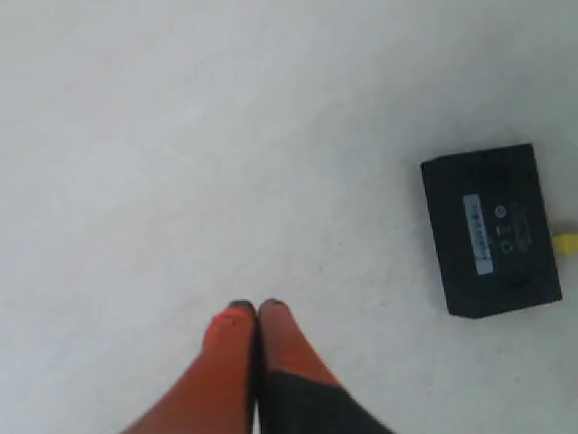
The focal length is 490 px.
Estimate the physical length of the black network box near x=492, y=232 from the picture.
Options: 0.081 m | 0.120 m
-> 0.081 m
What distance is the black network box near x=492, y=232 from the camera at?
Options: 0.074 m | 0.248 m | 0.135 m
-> 0.248 m
